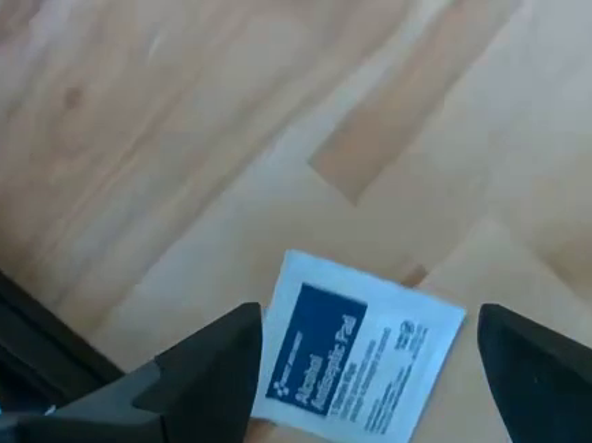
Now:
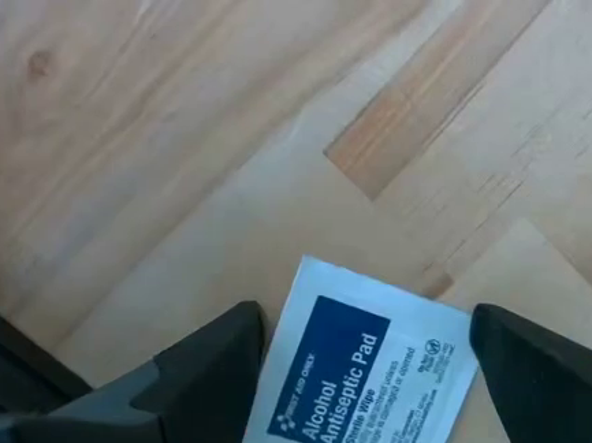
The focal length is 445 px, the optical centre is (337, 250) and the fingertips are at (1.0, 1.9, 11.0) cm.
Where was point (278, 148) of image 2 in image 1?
[268, 160]
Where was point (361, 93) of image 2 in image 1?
[338, 111]
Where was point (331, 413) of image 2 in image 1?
[319, 382]
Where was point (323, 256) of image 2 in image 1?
[308, 249]
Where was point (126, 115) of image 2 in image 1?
[144, 139]
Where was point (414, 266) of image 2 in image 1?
[394, 259]
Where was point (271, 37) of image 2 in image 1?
[261, 70]
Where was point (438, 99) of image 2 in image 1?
[407, 112]
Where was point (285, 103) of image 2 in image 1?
[273, 122]
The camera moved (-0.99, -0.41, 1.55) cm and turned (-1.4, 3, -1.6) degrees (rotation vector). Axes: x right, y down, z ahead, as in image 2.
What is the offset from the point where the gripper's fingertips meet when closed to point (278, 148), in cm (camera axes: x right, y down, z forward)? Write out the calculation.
Same point in image 1: (268, 160)
Lens distortion: small
Corrected for the turn = (268, 160) rotated by (1.4, -3, 1.6) degrees = (246, 145)
Shift in x = 246 - 278 = -32 px
Pixels from centre = 246 - 337 = -91 px
Depth = (focal length * move right - pixels from centre * move ahead) / shift = (445 * (-0.99) - (-91) * 1.55) / (-32) = (-440.55 - (-141.05)) / (-32) = -299.5 / (-32) = 9.4 cm
Right of the camera = (x - centre x) * depth / focal length = (278 - 337) * 9.4 / 445 = -1.2 cm
Down from the camera = (y - centre y) * depth / focal length = (148 - 250) * 9.4 / 445 = -2.2 cm
From the fingertips = (right, down, depth) - fingertips = (-1.2, -2.2, 9.4) - (1.0, 1.9, 11.0) = (-2.2, -4.1, -1.6) cm
Would the fingertips close on that exact spot? no
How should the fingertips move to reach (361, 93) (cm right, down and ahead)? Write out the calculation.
Same point in image 1: (338, 111)
Lens distortion: small
Corrected for the turn = (338, 111) rotated by (1.4, -3, 1.6) degrees = (319, 99)
Shift in x = 319 - 361 = -42 px
Pixels from centre = 319 - 337 = -18 px
Depth = (focal length * move right - pixels from centre * move ahead) / shift = (445 * (-0.99) - (-18) * 1.55) / (-42) = (-440.55 - (-27.9)) / (-42) = -412.65 / (-42) = 9.8 cm
Right of the camera = (x - centre x) * depth / focal length = (361 - 337) * 9.8 / 445 = 0.5 cm
Down from the camera = (y - centre y) * depth / focal length = (93 - 250) * 9.8 / 445 = -3.5 cm
From the fingertips = (right, down, depth) - fingertips = (0.5, -3.5, 9.8) - (1.0, 1.9, 11.0) = (-0.5, -5.4, -1.2) cm
Would the fingertips close on that exact spot? no
